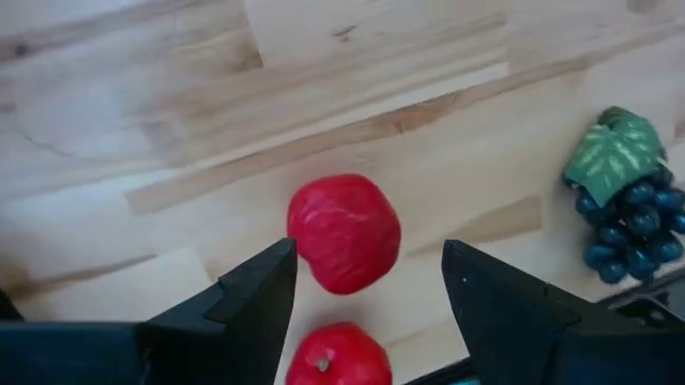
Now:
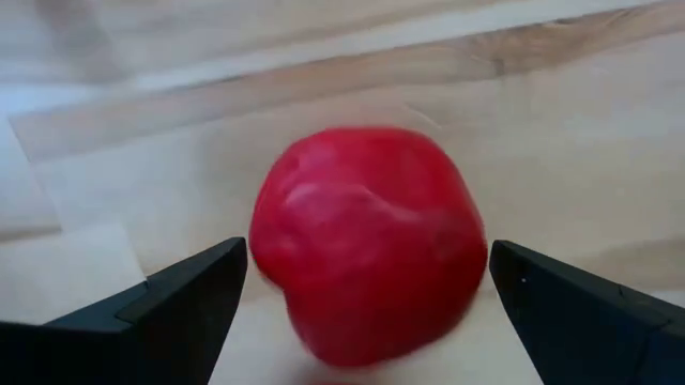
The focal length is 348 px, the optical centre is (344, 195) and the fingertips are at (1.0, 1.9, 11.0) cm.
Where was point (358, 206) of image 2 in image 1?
[339, 216]
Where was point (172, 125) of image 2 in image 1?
[221, 184]
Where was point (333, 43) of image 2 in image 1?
[308, 128]
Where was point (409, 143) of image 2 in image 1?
[357, 183]
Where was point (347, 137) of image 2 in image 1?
[328, 184]
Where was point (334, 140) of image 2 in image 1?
[322, 187]
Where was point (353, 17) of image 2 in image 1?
[317, 114]
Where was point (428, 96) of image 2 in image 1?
[363, 148]
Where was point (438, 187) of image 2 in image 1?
[373, 201]
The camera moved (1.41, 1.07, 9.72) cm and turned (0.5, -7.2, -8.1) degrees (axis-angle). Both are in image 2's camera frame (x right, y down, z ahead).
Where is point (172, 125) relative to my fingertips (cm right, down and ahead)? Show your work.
Match in image 1: (221, 184)
Lens distortion: small
Corrected for the turn = (221, 184) rotated by (-0.5, 7.2, 8.1) degrees = (271, 174)
Disparity in x = 271 - 172 = 99 px
Pixels from centre = 271 - 344 = -73 px
Depth = (focal length * move right - pixels from centre * move ahead) / disparity = (348 * 1.41 - (-73) * 9.72) / 99 = (490.68 - (-709.56)) / 99 = 1200.24 / 99 = 12.1 cm
Right of the camera = (x - centre x) * depth / focal length = (172 - 344) * 12.1 / 348 = -6.0 cm
Down from the camera = (y - centre y) * depth / focal length = (125 - 195) * 12.1 / 348 = -2.4 cm
From the fingertips = (right, down, depth) - fingertips = (-6.0, -2.4, 12.1) - (1.0, 1.9, 11.0) = (-7.0, -4.3, 1.1) cm
Is that point where the fingertips would close? no
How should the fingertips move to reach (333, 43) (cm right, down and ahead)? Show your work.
Match in image 1: (308, 128)
Lens distortion: small
Corrected for the turn = (308, 128) rotated by (-0.5, 7.2, 8.1) degrees = (361, 130)
Disparity in y = 130 - 43 = 87 px
Pixels from centre = 130 - 195 = -65 px
Depth = (focal length * move down - pixels from centre * move ahead) / disparity = (348 * 1.07 - (-65) * 9.72) / 87 = (372.36 - (-631.8)) / 87 = 1004.16 / 87 = 11.5 cm
Right of the camera = (x - centre x) * depth / focal length = (333 - 344) * 11.5 / 348 = -0.4 cm
Down from the camera = (y - centre y) * depth / focal length = (43 - 195) * 11.5 / 348 = -5.0 cm
From the fingertips = (right, down, depth) - fingertips = (-0.4, -5.0, 11.5) - (1.0, 1.9, 11.0) = (-1.4, -6.9, 0.5) cm
Is that point where the fingertips would close? no
